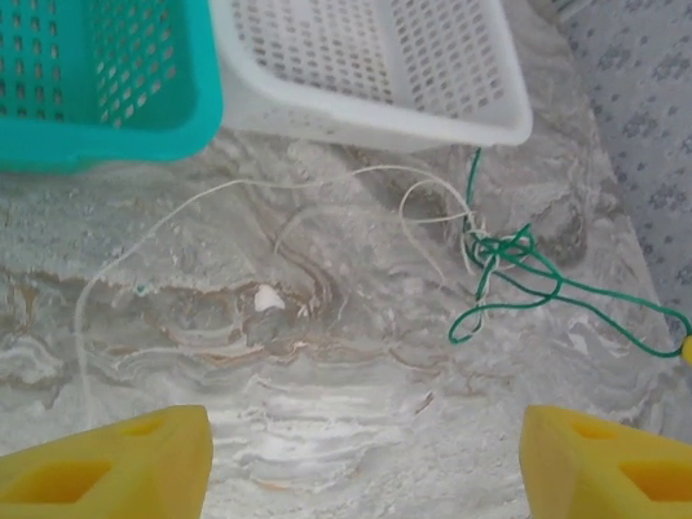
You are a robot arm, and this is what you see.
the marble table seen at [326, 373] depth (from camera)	346 mm.
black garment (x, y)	Not in frame.
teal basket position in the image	[67, 127]
